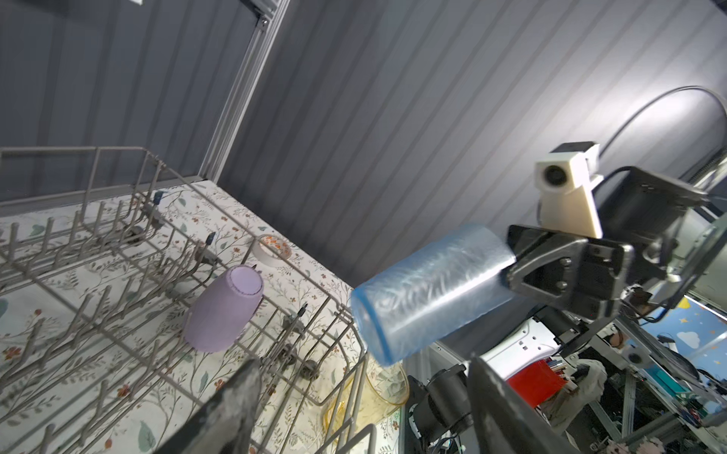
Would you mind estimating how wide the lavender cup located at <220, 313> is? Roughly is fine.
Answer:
68 mm
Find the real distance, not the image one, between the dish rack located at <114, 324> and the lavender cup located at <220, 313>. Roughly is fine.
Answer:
162 mm
